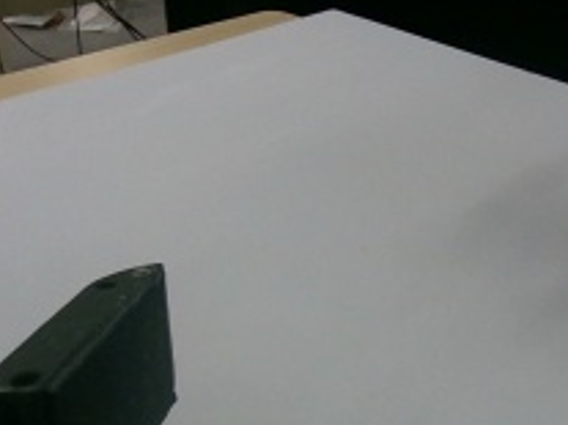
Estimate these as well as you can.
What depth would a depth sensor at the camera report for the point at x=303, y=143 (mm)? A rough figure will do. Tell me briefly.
The camera is 438 mm from the point at x=303, y=143.
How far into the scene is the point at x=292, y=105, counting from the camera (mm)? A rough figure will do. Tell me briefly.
Somewhere near 490 mm.
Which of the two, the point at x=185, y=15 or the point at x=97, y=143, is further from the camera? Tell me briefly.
The point at x=185, y=15 is farther.
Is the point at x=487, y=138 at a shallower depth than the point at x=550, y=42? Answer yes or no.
yes
